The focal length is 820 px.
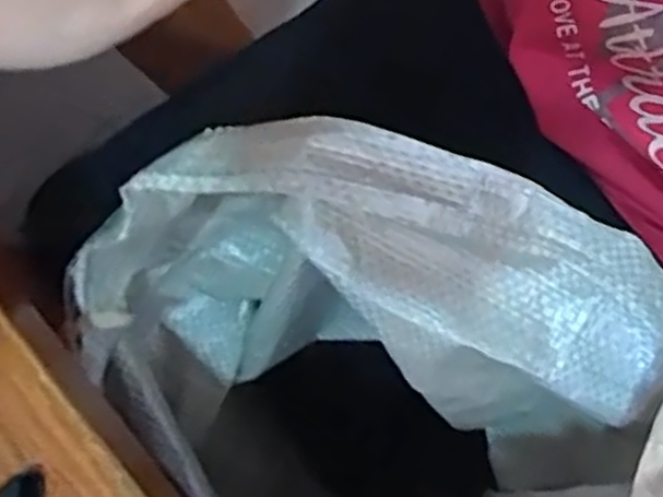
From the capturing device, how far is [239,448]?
664mm

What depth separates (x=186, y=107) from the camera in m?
0.513

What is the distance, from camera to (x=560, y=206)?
0.333 metres

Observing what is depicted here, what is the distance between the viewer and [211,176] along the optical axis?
352 millimetres

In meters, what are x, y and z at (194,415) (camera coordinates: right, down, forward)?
(-0.071, 0.092, 0.508)

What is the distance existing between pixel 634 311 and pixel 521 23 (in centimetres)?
14.1

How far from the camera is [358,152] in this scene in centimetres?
33.6

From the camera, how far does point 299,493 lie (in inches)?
25.83

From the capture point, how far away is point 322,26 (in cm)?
50.0

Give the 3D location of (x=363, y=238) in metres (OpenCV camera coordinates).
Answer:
(0.016, -0.005, 0.352)

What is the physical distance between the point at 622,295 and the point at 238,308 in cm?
23.0

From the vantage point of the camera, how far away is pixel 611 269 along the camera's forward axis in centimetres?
34.7

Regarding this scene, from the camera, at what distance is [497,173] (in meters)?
0.331

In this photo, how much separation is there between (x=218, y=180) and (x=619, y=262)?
0.172 m

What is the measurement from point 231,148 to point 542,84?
138 mm

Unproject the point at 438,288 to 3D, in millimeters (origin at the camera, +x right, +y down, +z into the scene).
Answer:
(49, 17, 357)
